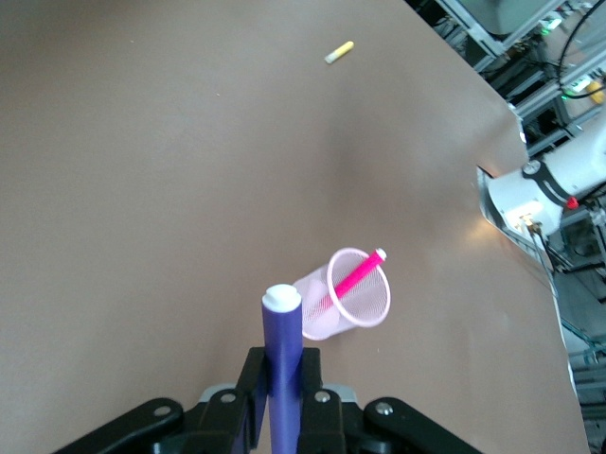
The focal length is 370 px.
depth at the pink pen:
16.3 inches
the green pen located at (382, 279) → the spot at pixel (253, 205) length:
not found
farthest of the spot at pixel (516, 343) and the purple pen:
the spot at pixel (516, 343)
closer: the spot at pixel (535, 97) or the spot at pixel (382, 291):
the spot at pixel (382, 291)
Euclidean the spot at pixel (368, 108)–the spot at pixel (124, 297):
24.9 inches
